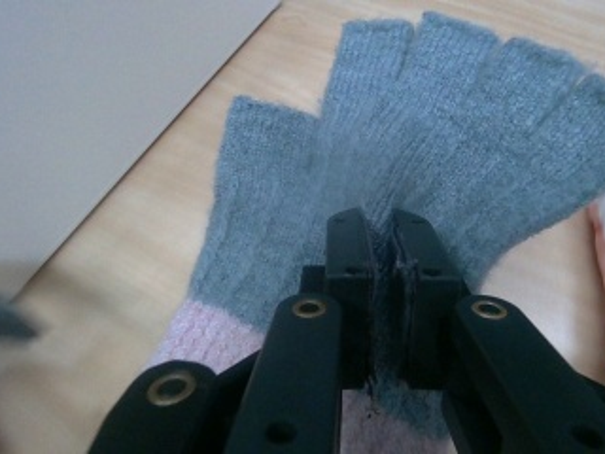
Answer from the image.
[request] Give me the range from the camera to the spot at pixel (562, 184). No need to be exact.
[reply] Estimated at 10 centimetres.
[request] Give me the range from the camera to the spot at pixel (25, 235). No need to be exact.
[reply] Estimated at 22 centimetres.
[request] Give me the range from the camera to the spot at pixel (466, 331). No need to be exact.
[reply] Estimated at 6 centimetres.
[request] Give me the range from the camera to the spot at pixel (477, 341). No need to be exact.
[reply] Estimated at 6 centimetres.
